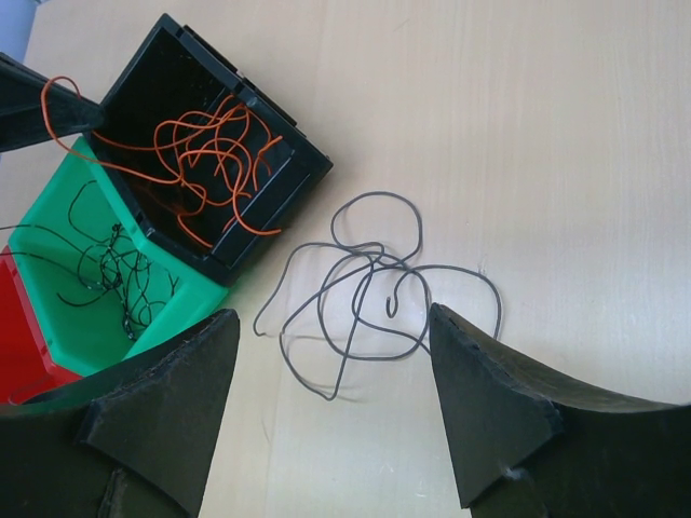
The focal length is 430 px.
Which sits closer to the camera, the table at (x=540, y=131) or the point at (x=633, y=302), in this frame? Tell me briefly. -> The point at (x=633, y=302) sits closer.
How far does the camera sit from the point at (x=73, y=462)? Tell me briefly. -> Close to 2.4 inches.
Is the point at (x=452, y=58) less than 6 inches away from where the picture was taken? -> No
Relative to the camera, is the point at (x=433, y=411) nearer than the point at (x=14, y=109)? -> Yes
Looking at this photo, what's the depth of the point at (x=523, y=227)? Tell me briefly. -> Maybe 9.9 inches.
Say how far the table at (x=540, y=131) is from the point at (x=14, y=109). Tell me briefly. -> 14.0 inches or so.
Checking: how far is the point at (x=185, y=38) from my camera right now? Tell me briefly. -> Roughly 11.8 inches from the viewpoint.
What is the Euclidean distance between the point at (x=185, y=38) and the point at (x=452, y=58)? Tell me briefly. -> ~7.4 inches
